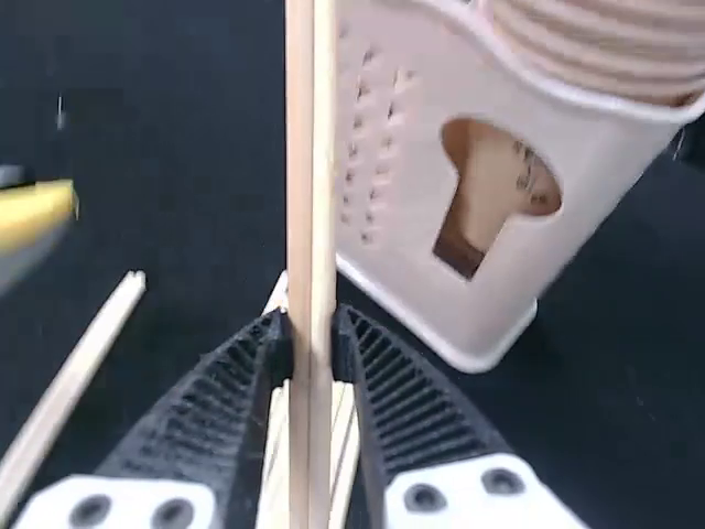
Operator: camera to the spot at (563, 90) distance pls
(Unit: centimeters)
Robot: 14.9
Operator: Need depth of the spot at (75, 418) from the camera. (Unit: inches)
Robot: 9.0
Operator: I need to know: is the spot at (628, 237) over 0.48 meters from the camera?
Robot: no
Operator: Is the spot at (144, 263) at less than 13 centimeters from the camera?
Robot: no
